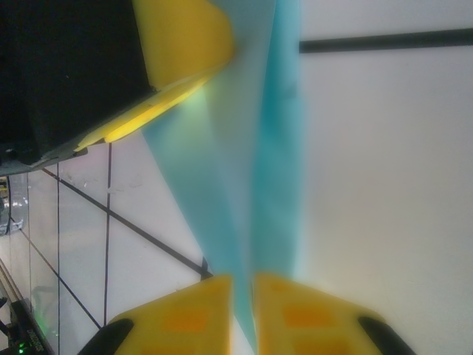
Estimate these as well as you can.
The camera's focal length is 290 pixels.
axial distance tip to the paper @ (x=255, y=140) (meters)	0.039
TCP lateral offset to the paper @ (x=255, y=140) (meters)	right 0.005
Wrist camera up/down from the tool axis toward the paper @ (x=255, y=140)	up
